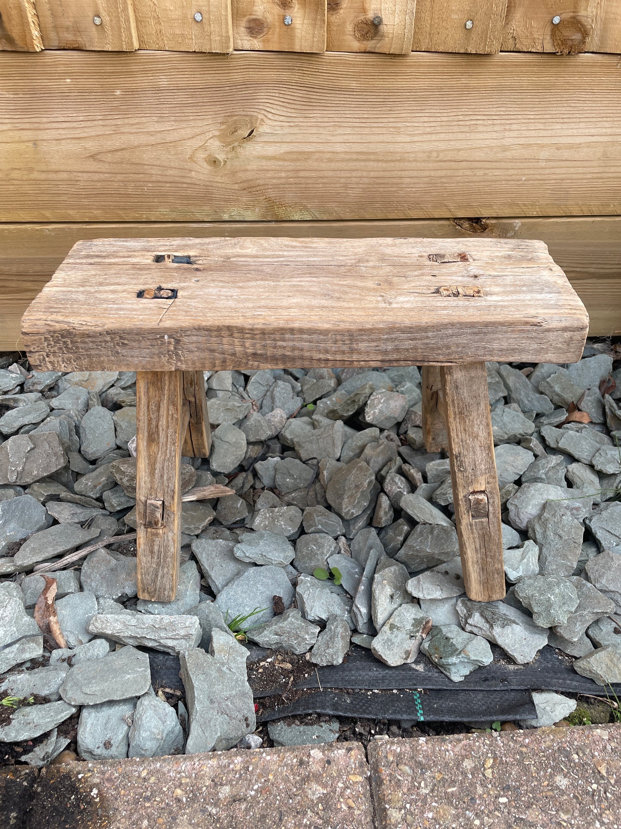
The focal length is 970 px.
> With the gripper opened to 10 cm, will the small stone at pixel [218, 695] fit between the fingers? Answer yes or no.
yes
> In three-dimensional space, how far apart are the stool seat plank at pixel [304, 303] and the small stone at pixel [218, 695], in cm?
approximately 36.5 cm
> To pick up the stool leg at pixel [474, 480], how wide is it across, in cm?
approximately 4.3 cm
> What's the range from the camera to the stool seat plank, in cm?
approximately 85.0 cm
> Does the dried brown leaf at pixel [49, 616] measure wider than 4 cm across? Answer yes or no.
no
